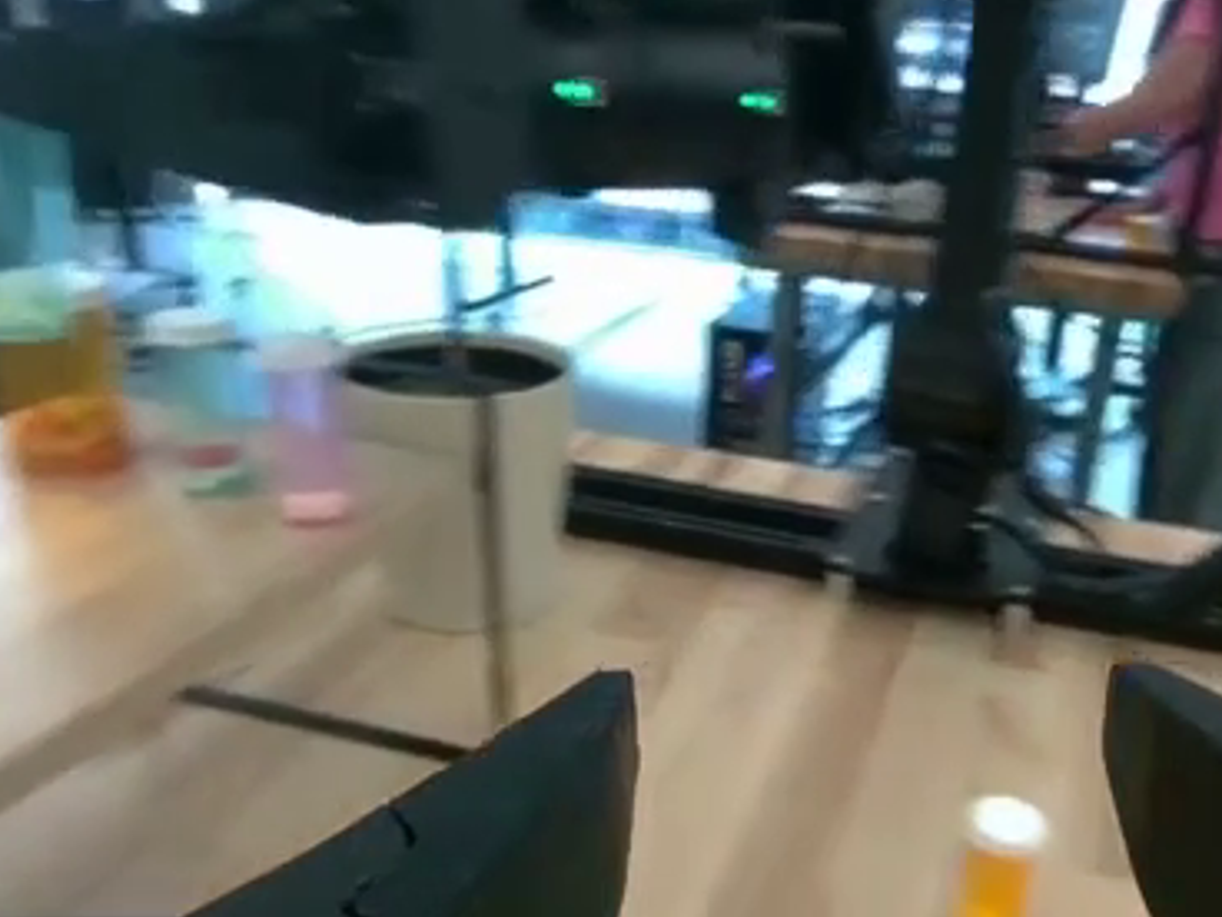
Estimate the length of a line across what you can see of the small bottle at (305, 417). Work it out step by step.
Real span ≈ 6.2 cm
Endpoints: (297, 333), (317, 522)
Span in the image = √((317 − 297)² + (522 − 333)²) = 190 px
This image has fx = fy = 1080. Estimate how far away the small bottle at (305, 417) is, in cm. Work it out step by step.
Depth = focal length × real span / span in the image = 1080 × 6.2 / 190 = 35.2 cm
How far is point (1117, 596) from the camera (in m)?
0.64
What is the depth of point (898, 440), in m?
0.64
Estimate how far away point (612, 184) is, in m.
0.30
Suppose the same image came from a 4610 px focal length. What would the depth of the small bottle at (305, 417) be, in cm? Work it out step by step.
Depth = focal length × real span / span in the image = 4610 × 6.2 / 190 = 150.4 cm
